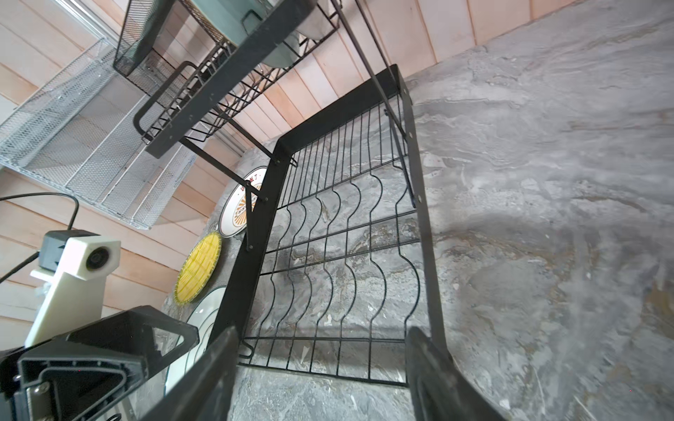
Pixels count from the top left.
**gripper to the dish rack @ (x=333, y=284): go left or go right?**
right

**How far ahead of the fingertips is the dish rack @ (x=333, y=284), measured along the gripper's pointing direction? A rough figure will do.**
7in

